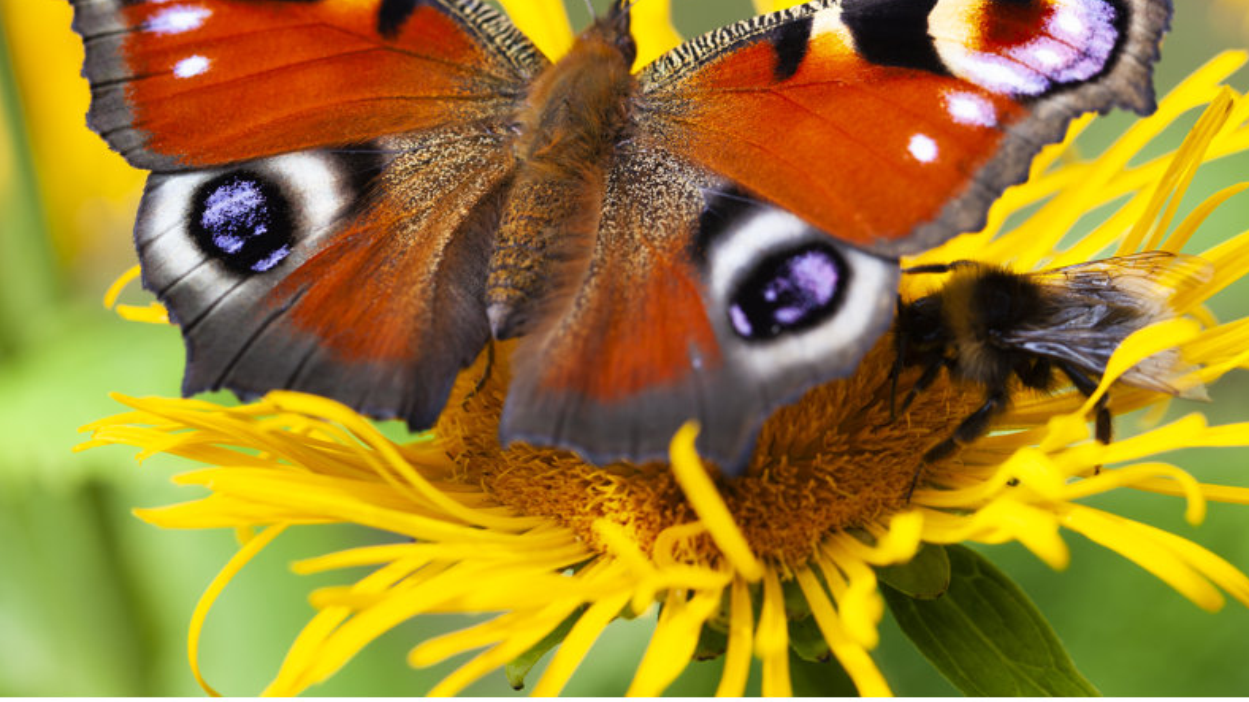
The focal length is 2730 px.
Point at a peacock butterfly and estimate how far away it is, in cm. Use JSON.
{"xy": [549, 170], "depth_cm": 13.6}
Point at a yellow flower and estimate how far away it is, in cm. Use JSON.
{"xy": [809, 455], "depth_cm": 13.2}
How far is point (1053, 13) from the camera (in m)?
0.124
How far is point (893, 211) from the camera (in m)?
0.123
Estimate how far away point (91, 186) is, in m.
0.198
